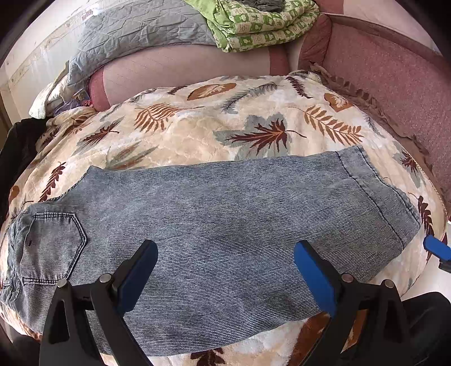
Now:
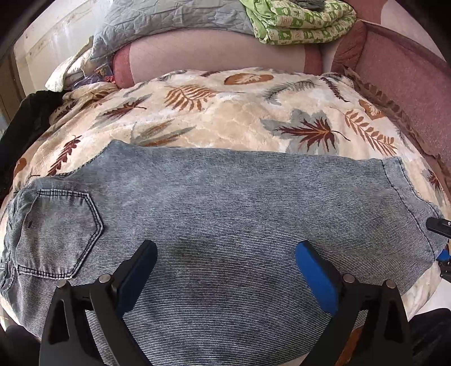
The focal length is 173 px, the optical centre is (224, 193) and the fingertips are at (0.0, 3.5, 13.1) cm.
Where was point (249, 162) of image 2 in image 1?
[196, 174]
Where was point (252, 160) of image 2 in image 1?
[199, 172]
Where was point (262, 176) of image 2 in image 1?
[207, 185]
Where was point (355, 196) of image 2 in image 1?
[299, 191]
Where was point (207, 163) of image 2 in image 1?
[162, 179]
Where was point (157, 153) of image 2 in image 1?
[124, 175]
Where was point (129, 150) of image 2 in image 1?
[103, 175]
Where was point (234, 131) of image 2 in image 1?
[189, 147]
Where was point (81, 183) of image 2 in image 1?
[68, 205]
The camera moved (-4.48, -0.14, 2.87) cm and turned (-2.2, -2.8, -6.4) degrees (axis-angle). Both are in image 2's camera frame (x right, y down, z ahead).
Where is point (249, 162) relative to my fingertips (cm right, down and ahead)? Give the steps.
In image 1: (196, 174)
Lens distortion: small
Corrected for the turn = (196, 174) rotated by (2.2, 2.8, 6.4) degrees = (207, 165)
Shift in x = 207 - 249 = -42 px
Pixels from centre = 207 - 224 = -17 px
Depth = (focal length × move right - pixels from centre × move ahead) / shift = (173 × (-4.48) - (-17) × 2.87) / (-42) = (-775.04 - (-48.79)) / (-42) = -726.25 / (-42) = 17.3 cm
Right of the camera = (x - centre x) × depth / focal length = (249 - 224) × 17.3 / 173 = 2.5 cm
Down from the camera = (y - centre y) × depth / focal length = (162 - 193) × 17.3 / 173 = -3.1 cm
Offset = (right, down, depth) - fingertips = (2.5, -3.1, 17.3) - (0.0, 3.5, 13.1) = (2.5, -6.6, 4.2) cm
Would closing now pinch that exact spot? no
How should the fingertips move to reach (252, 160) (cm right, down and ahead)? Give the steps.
In image 1: (199, 172)
Lens distortion: small
Corrected for the turn = (199, 172) rotated by (2.2, 2.8, 6.4) degrees = (210, 163)
Shift in x = 210 - 252 = -42 px
Pixels from centre = 210 - 224 = -14 px
Depth = (focal length × move right - pixels from centre × move ahead) / shift = (173 × (-4.48) - (-14) × 2.87) / (-42) = (-775.04 - (-40.18)) / (-42) = -734.86 / (-42) = 17.5 cm
Right of the camera = (x - centre x) × depth / focal length = (252 - 224) × 17.5 / 173 = 2.8 cm
Down from the camera = (y - centre y) × depth / focal length = (160 - 193) × 17.5 / 173 = -3.3 cm
Offset = (right, down, depth) - fingertips = (2.8, -3.3, 17.5) - (0.0, 3.5, 13.1) = (2.8, -6.8, 4.4) cm
Would closing now pinch that exact spot? no
